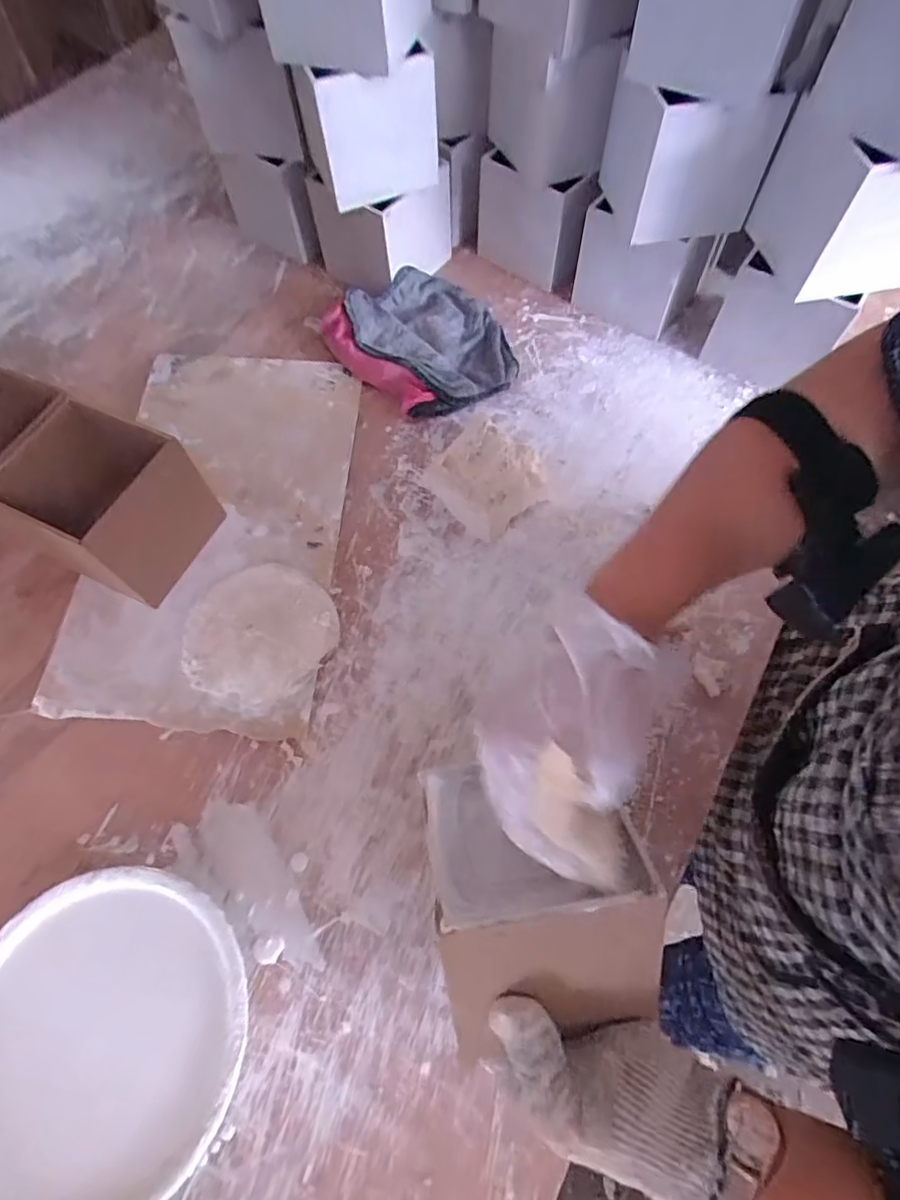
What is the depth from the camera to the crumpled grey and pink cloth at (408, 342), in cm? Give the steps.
Edge pixels: (350, 289), (496, 394)
Real span across the view ~ 19.9 cm
Span in pixels = sqrt((496 - 350)**2 + (394 - 289)**2) = 180 px
Focal length ~ 570 px
Distance from the camera = focal length * real span / span in pixels = 570 * 19.9 / 180 = 63.0 cm
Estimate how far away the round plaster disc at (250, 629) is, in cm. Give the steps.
Edge pixels: (182, 637), (339, 637)
Real span across the view ~ 13.1 cm
Span in pixels = 339 - 182 = 157 px
Distance from the camera = focal length * real span / span in pixels = 570 * 13.1 / 157 = 47.6 cm
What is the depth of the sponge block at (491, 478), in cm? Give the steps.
Edge pixels: (470, 420), (545, 499)
Real span across the view ~ 10.3 cm
Span in pixels = sqrt((545 - 470)**2 + (499 - 420)**2) = 109 px
Distance from the camera = focal length * real span / span in pixels = 570 * 10.3 / 109 = 53.9 cm
